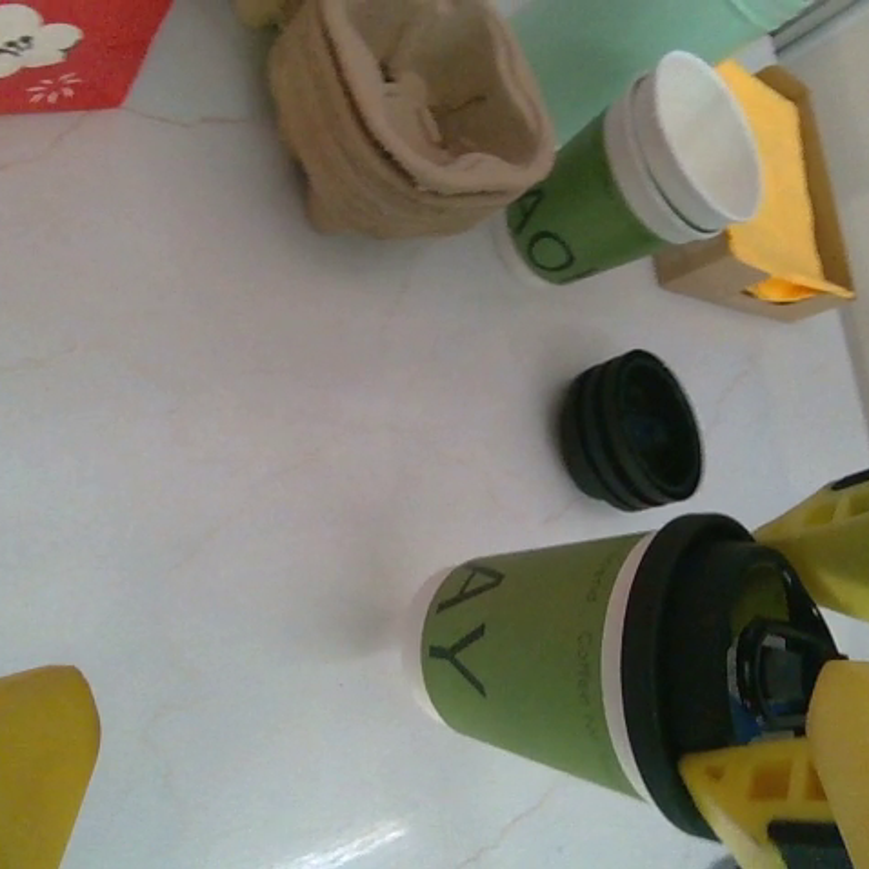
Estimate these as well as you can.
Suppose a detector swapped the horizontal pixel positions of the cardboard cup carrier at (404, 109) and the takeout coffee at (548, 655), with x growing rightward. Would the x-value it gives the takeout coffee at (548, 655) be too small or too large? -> too small
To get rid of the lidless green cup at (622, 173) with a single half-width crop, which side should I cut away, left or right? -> right
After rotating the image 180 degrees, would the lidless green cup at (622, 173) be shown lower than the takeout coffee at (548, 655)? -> yes
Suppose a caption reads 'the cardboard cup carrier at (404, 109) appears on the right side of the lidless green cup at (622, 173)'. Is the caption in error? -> yes
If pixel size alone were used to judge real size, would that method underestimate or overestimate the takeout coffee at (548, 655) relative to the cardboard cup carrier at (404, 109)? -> overestimate
